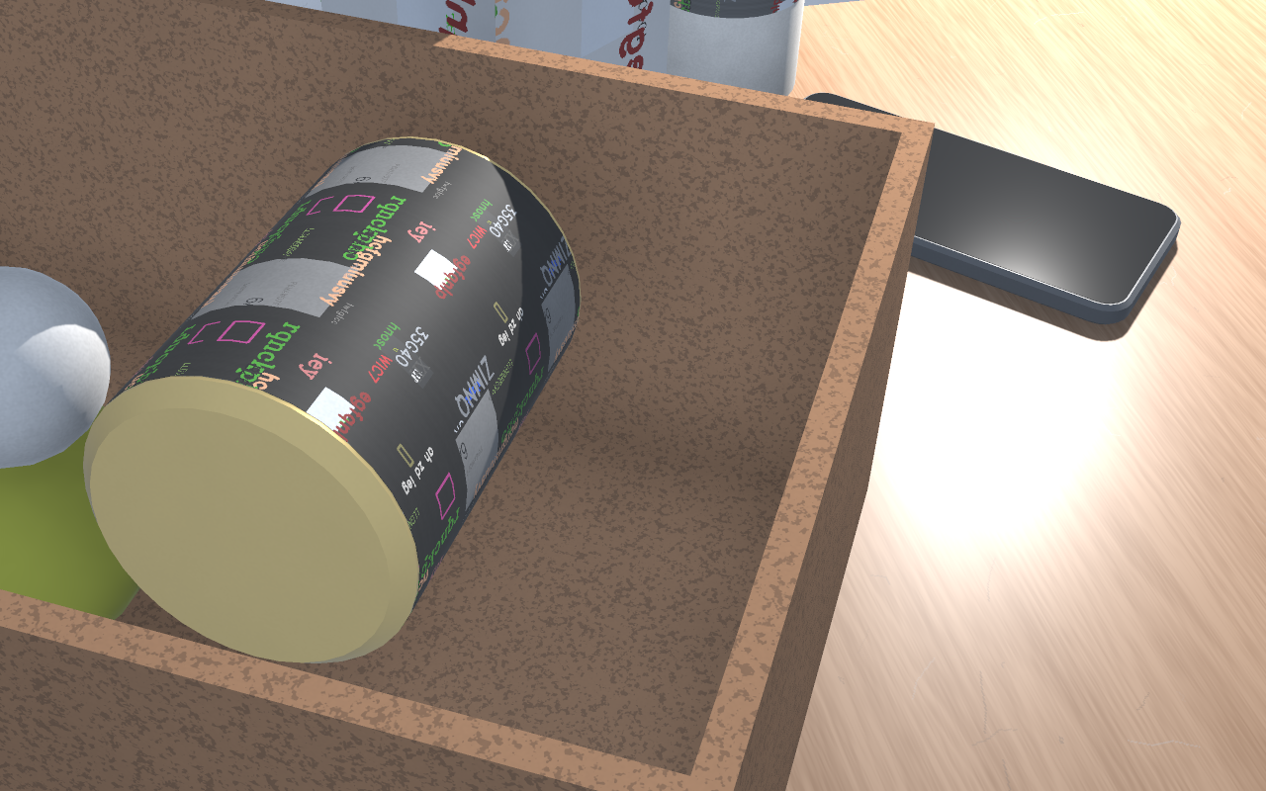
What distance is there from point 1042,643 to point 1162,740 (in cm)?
3.8

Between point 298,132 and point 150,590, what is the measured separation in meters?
0.140

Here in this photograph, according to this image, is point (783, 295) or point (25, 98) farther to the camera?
point (25, 98)

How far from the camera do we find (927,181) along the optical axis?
559mm

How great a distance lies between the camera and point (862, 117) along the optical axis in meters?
0.377

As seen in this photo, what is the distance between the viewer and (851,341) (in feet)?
1.033

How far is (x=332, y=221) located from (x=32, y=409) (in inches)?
2.91

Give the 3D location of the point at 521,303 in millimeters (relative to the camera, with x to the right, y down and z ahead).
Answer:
(-25, -21, 363)

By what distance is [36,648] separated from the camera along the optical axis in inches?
10.05

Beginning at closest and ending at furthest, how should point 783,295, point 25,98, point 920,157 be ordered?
1. point 920,157
2. point 783,295
3. point 25,98

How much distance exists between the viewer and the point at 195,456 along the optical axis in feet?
1.024

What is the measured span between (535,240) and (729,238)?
56 mm

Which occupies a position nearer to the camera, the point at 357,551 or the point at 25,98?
the point at 357,551

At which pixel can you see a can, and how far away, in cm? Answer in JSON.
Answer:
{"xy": [337, 403], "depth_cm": 30.8}

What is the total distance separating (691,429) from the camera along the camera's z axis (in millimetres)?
452

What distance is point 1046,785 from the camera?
382mm

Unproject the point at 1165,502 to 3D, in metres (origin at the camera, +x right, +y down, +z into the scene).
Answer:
(0.150, 0.030, 0.456)

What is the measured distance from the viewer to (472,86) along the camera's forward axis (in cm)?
40.0
